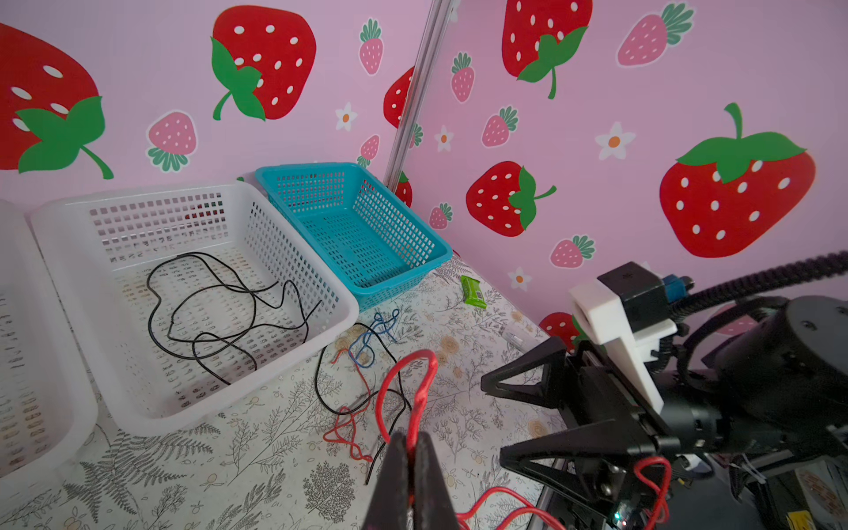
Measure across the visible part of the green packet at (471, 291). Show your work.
True size ≈ 7.1 cm
Edges: (467, 276), (476, 306)
Size in pixels = √((476 - 467)² + (306 - 276)²) = 31 px
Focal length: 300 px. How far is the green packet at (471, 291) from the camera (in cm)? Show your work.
Distance = focal length × true size / size in pixels = 300 × 7.1 / 31 = 68.7 cm
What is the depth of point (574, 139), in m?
0.58
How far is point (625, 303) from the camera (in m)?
0.17
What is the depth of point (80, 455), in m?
0.30
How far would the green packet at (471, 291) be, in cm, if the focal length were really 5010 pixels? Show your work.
Distance = focal length × true size / size in pixels = 5010 × 7.1 / 31 = 1147.5 cm
